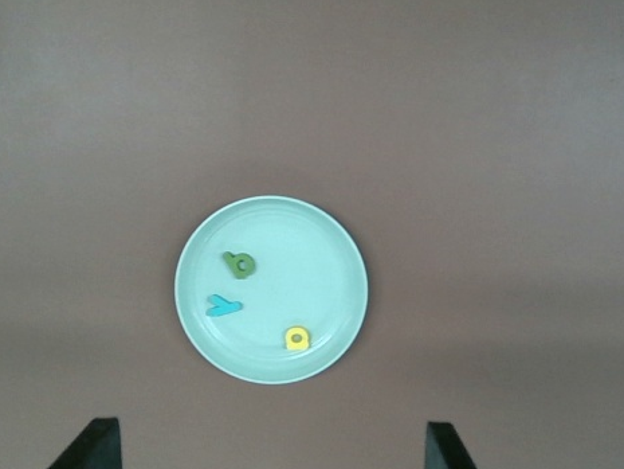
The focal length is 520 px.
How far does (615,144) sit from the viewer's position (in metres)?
0.532

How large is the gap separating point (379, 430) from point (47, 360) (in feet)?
1.242

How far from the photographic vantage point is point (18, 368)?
576mm

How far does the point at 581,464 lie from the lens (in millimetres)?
575

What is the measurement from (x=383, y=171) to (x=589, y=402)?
0.344m

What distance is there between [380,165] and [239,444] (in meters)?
0.346

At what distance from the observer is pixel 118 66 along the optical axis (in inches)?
20.99

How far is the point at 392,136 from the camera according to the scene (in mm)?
536

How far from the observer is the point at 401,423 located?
1.883 feet

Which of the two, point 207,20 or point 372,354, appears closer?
point 207,20

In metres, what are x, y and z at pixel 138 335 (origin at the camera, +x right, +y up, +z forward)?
(-0.190, -0.111, 0.568)

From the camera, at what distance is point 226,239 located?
21.42 inches

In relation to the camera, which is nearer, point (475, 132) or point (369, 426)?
point (475, 132)

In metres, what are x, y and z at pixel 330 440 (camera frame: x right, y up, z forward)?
(0.021, -0.231, 0.578)

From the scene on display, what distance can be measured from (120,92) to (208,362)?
0.989 ft

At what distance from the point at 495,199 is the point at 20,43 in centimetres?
51.6

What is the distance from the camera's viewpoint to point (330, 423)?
576 millimetres

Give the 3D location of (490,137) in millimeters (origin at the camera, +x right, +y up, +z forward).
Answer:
(183, 99, 534)

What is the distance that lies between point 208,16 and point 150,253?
0.823ft

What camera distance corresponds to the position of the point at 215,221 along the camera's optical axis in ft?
1.739
